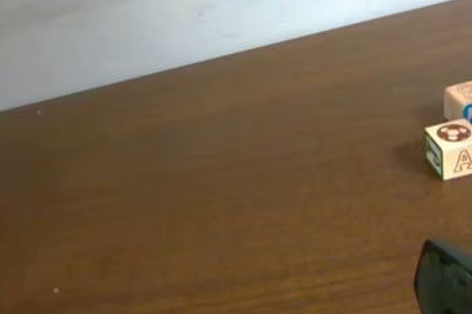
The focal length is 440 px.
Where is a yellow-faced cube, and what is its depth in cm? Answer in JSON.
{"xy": [453, 137], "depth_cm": 30.7}
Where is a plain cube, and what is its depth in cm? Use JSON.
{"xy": [471, 98], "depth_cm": 33.9}
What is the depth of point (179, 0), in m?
0.594
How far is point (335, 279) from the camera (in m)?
0.275
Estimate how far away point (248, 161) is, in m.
0.404
